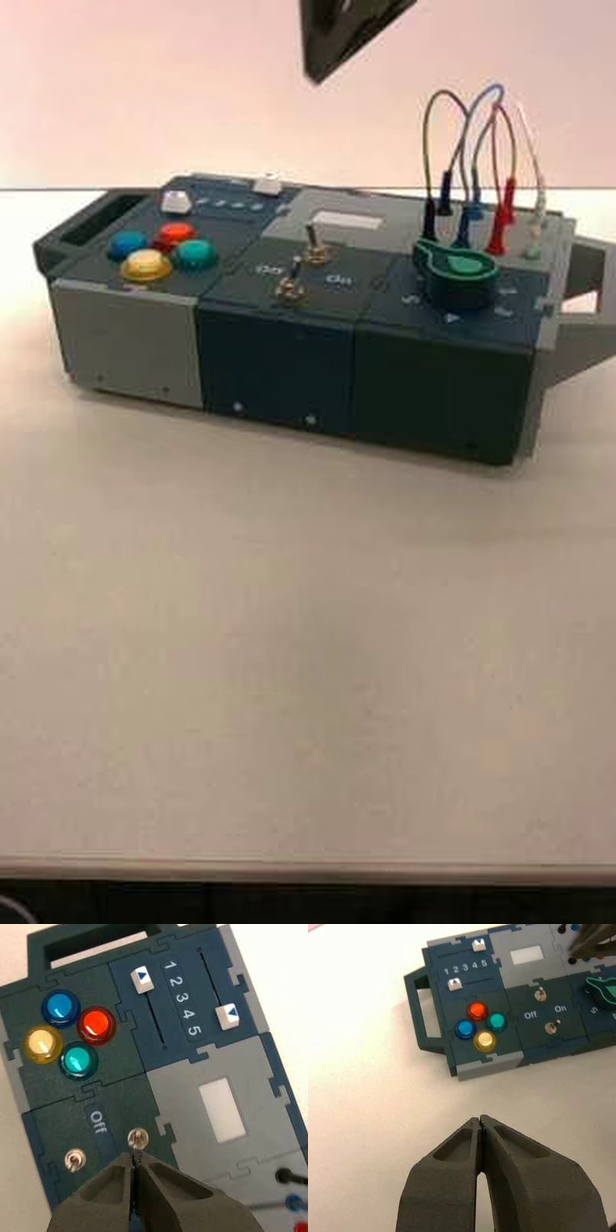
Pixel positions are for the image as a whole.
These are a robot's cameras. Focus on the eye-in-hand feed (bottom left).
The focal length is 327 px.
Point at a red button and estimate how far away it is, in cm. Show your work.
Location: (96, 1023)
Endpoints: (83, 1012), (110, 1040)
Span in the image = √((110 − 83)² + (1040 − 1012)²) = 39 px
Actual span ≈ 3.2 cm
Depth = focal length × actual span / span in the image = 327 × 3.2 / 39 = 26.8 cm
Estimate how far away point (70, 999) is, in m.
0.267
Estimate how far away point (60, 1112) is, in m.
0.269
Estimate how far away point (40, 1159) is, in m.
0.268
